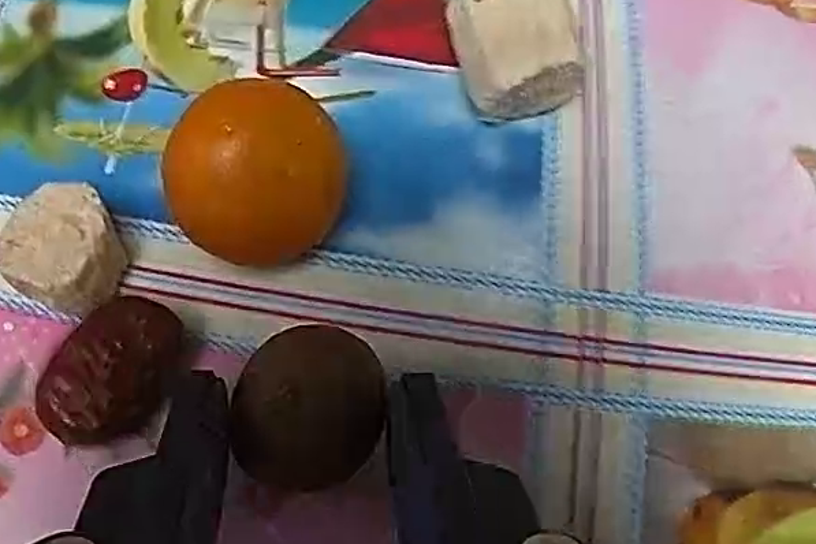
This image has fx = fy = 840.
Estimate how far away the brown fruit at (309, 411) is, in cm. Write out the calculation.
True size ≈ 2.5 cm
Edges: (309, 324), (309, 492)
Apparent size = 492 - 324 = 168 px
Depth = focal length × true size / apparent size = 840 × 2.5 / 168 = 12.5 cm
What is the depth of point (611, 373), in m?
0.143
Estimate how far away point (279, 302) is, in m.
0.149
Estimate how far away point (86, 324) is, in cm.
13.2
